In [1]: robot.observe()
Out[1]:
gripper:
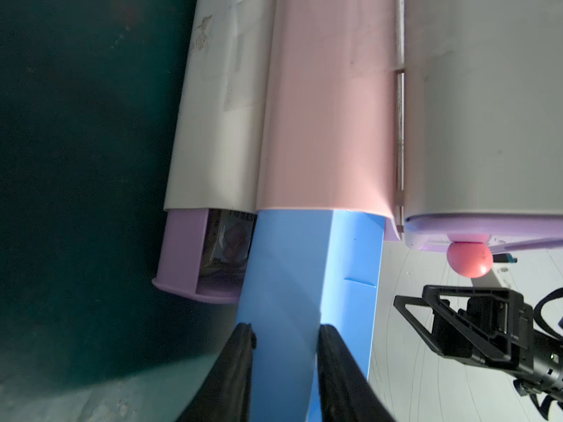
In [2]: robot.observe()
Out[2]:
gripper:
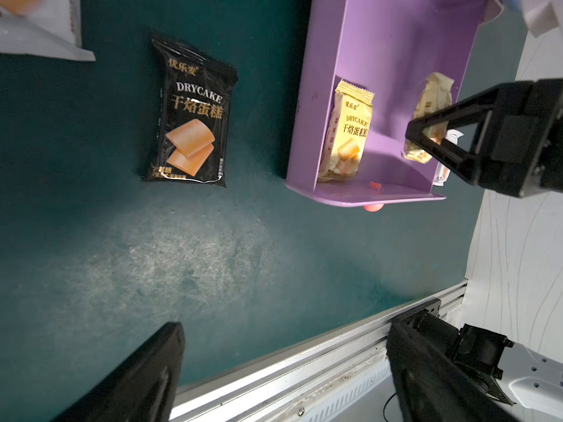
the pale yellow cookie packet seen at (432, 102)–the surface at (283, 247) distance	18.4 cm
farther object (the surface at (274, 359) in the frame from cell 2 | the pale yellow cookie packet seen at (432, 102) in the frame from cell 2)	the surface at (274, 359) in the frame from cell 2
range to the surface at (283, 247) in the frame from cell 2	22.5 cm
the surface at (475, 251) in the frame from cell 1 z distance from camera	15.1 cm
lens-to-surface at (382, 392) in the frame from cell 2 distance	44.0 cm
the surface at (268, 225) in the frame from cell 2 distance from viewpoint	20.9 cm
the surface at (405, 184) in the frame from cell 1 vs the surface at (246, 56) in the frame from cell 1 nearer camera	the surface at (405, 184) in the frame from cell 1
